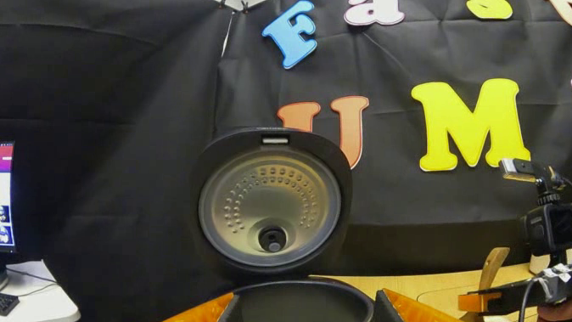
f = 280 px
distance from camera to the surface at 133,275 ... 711 millimetres
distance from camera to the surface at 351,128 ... 783 millimetres
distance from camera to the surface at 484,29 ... 573 millimetres
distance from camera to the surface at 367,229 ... 701 millimetres
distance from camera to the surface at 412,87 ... 690 millimetres
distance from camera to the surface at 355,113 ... 784 millimetres
